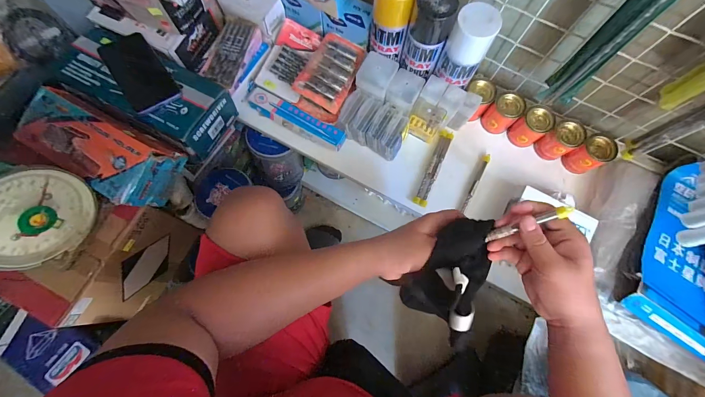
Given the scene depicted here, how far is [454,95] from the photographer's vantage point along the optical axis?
0.523 metres

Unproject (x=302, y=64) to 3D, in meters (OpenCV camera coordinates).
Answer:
(-0.098, -0.262, 0.594)

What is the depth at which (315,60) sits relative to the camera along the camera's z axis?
0.565 metres

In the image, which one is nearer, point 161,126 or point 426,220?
point 426,220

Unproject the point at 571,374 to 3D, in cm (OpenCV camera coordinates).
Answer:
(23.9, 19.1, 33.0)

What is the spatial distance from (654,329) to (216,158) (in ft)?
2.732

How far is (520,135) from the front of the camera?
570 millimetres

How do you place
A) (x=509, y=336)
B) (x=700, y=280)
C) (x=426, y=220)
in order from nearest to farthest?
(x=426, y=220) → (x=700, y=280) → (x=509, y=336)

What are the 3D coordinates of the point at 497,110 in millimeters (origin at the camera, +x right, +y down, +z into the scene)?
(266, -161, 557)

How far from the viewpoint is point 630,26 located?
1.150ft

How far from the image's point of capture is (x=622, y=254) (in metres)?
0.498

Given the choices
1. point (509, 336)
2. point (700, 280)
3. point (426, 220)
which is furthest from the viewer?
point (509, 336)

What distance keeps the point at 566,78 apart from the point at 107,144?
0.684 m

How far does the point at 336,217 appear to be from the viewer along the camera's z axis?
0.923m

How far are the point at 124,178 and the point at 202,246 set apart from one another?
15.2 centimetres

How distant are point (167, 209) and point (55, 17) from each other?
37.5 cm

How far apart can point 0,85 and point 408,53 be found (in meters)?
0.678

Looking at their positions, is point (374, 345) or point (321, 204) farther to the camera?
point (321, 204)

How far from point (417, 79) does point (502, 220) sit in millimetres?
298

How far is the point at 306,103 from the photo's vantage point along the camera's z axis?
1.922ft

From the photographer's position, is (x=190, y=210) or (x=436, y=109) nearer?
(x=436, y=109)

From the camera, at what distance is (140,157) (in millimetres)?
436

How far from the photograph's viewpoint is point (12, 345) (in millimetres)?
487
